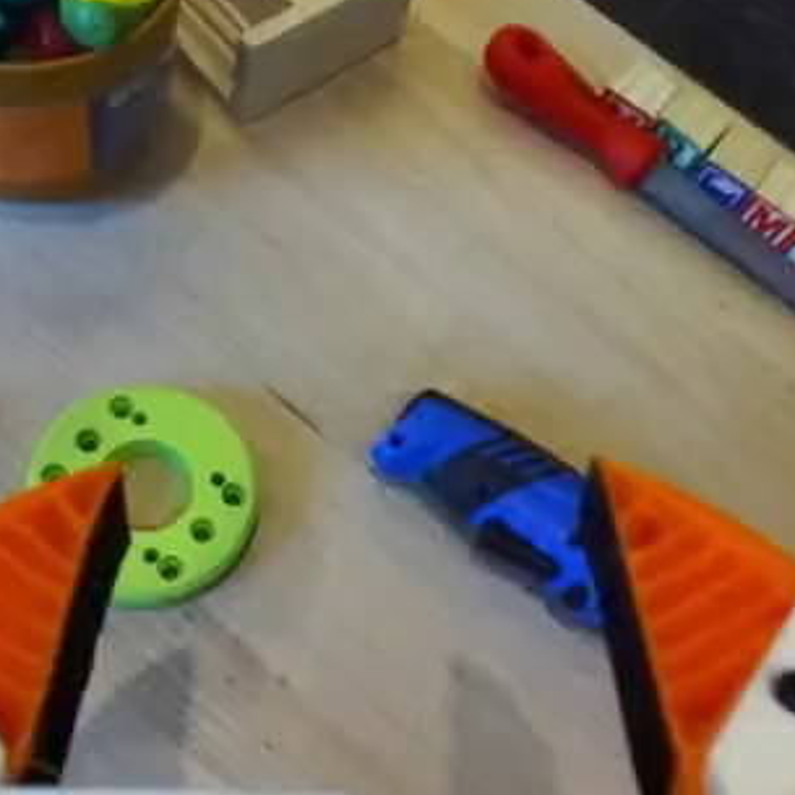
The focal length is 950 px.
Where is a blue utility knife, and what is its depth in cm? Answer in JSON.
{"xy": [493, 491], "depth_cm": 38.2}
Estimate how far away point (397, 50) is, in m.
0.51
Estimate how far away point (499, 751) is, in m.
0.38
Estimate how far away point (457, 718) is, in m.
0.38
